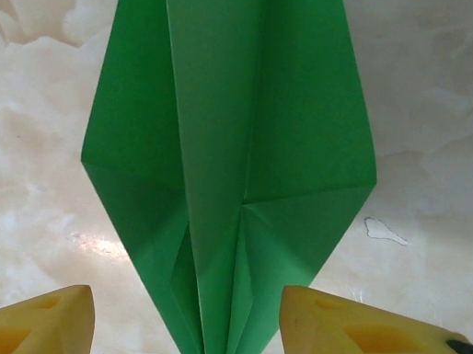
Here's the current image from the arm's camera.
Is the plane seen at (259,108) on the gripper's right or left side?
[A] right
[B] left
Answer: [A] right
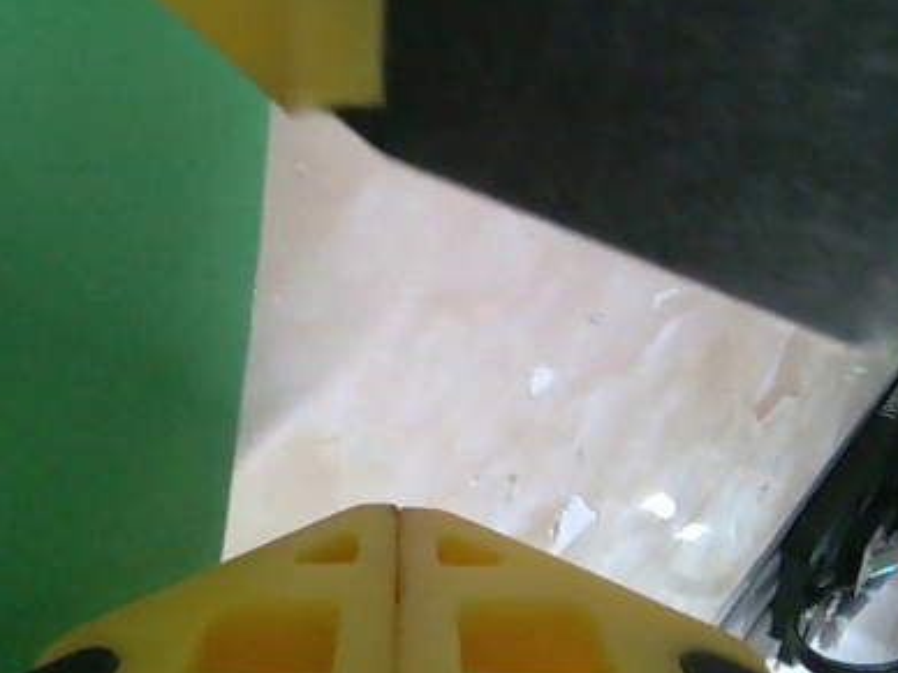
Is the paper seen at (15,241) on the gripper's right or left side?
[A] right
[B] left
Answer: [B] left
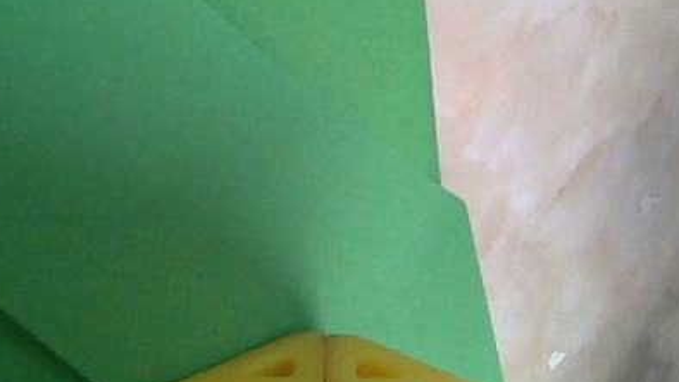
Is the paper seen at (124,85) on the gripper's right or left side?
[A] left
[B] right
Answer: [A] left
